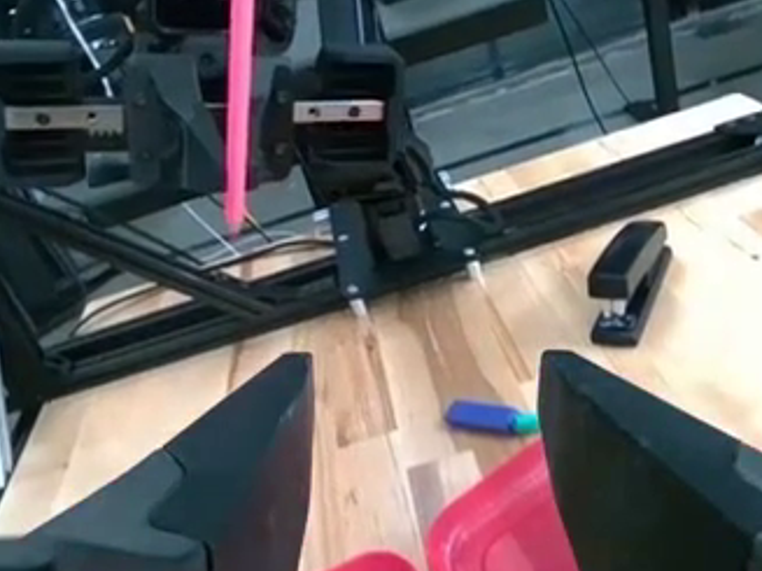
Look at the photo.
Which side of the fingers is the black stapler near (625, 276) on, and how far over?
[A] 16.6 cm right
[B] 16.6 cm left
A
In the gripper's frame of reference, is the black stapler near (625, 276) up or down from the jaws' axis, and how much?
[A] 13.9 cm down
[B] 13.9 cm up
A
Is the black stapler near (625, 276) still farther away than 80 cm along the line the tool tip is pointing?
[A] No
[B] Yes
A
